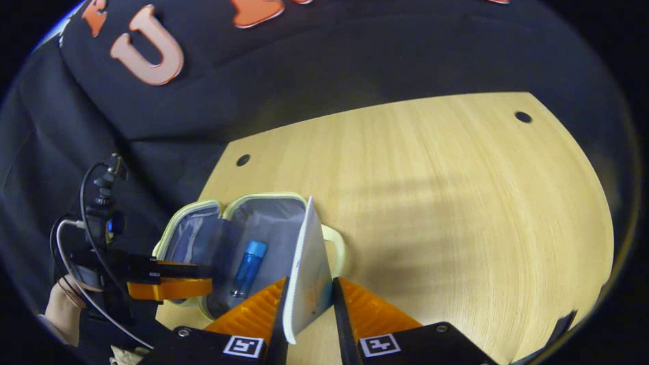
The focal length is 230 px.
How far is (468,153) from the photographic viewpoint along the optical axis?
41.3 centimetres

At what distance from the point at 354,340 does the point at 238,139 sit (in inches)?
31.66

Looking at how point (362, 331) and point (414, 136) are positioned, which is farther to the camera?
point (414, 136)

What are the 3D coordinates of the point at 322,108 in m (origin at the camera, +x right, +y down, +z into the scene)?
(-0.003, -0.255, 0.629)

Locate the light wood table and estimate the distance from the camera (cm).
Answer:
(437, 208), 36.8 cm

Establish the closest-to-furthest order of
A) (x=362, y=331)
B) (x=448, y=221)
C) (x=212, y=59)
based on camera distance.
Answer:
(x=362, y=331) → (x=448, y=221) → (x=212, y=59)

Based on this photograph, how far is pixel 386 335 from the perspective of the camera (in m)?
0.064

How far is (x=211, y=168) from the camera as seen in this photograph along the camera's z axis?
2.790 feet

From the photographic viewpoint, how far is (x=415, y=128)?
51.4 centimetres

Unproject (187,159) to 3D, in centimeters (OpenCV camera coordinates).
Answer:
(-57.1, -11.3, 78.0)

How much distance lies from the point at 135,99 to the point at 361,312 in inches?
34.30

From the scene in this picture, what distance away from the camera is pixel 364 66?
0.472 metres

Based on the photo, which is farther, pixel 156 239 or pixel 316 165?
pixel 156 239

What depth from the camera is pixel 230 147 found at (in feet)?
2.552

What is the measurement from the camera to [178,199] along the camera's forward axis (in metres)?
0.846

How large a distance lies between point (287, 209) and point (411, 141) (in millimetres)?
341

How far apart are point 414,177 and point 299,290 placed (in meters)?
0.397

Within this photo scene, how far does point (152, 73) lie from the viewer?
0.422 m
